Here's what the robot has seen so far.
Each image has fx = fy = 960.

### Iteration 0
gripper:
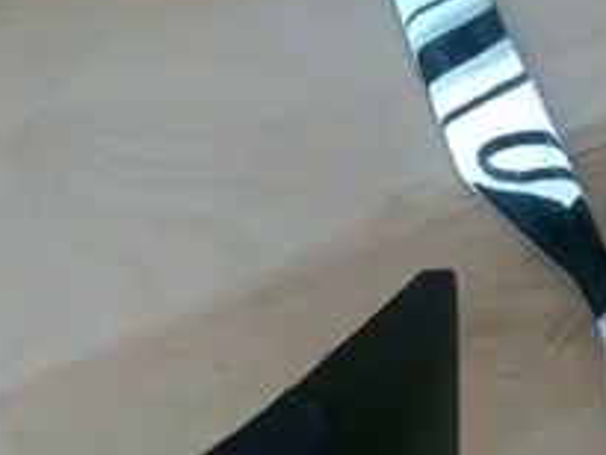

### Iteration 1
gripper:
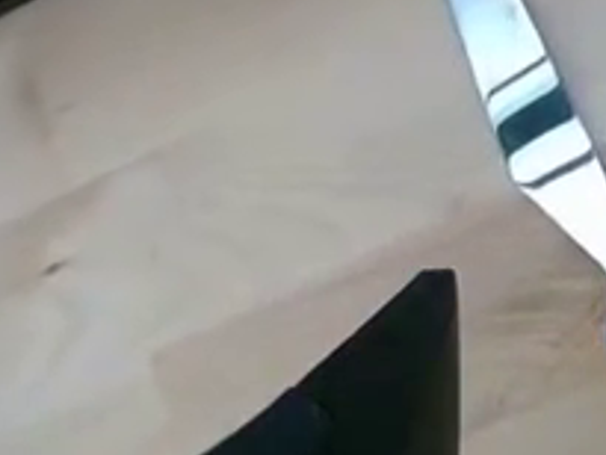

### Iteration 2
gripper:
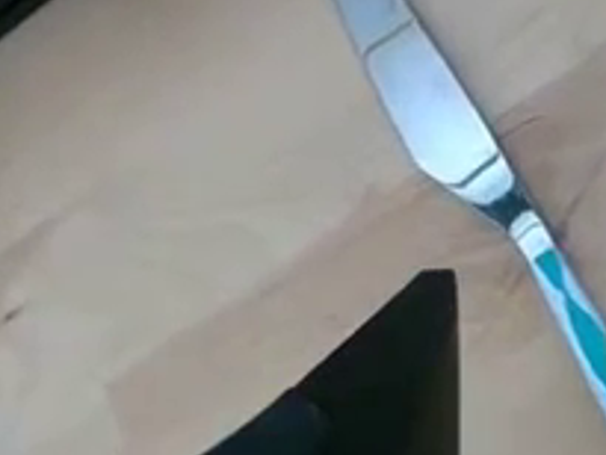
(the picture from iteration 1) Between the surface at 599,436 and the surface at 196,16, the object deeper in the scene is the surface at 196,16.
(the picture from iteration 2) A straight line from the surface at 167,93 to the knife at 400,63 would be 0.062 m long.
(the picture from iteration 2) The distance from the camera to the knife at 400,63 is 0.213 m.
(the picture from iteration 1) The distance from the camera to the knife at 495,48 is 0.203 m.
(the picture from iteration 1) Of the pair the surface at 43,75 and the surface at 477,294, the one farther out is the surface at 43,75.
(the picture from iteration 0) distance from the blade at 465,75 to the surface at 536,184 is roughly 0.023 m
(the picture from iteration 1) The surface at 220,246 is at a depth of 0.228 m.
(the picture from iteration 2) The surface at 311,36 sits 0.224 m from the camera.
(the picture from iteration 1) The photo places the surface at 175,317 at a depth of 0.232 m.
